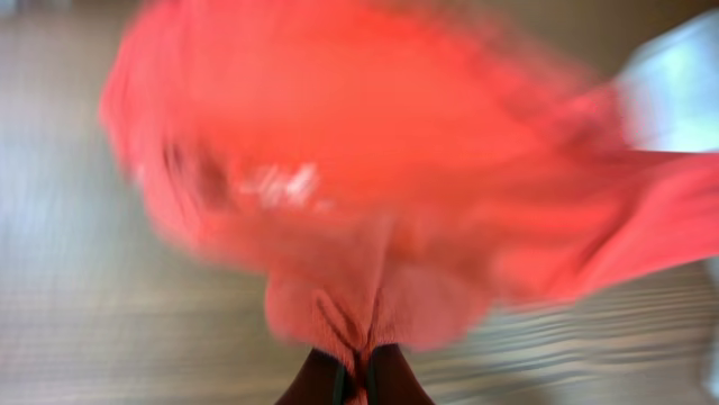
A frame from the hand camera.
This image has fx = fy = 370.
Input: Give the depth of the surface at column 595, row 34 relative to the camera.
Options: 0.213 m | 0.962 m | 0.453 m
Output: 0.453 m
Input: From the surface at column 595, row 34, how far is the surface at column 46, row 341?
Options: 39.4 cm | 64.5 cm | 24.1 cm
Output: 64.5 cm
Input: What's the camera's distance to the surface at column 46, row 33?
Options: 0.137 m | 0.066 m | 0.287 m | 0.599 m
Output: 0.287 m
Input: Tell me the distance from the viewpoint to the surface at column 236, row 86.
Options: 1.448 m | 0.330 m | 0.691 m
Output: 0.330 m
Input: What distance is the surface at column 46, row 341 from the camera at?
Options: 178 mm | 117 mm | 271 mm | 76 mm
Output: 271 mm
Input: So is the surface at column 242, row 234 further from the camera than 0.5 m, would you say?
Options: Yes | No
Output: No
